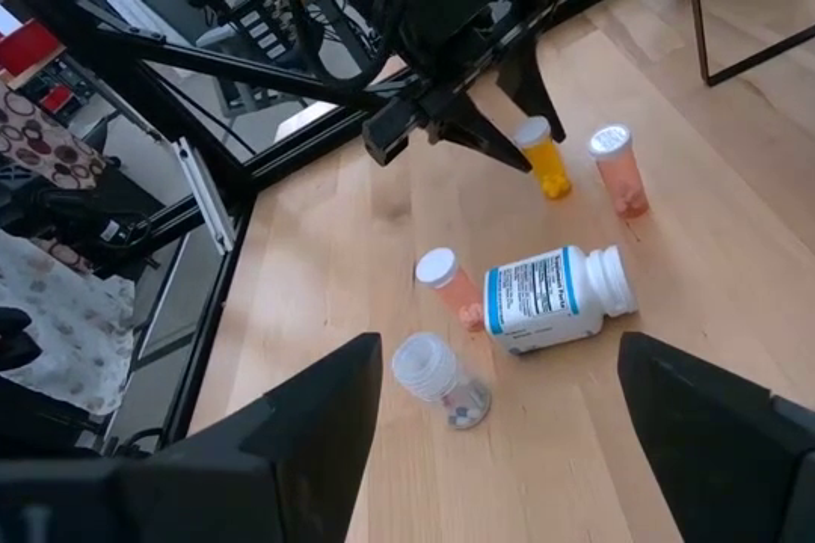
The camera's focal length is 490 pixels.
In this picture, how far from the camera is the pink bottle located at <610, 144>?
Approx. 0.29 metres.
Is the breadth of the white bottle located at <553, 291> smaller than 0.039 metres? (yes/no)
No.
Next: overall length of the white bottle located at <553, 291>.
Approx. 0.08 metres.
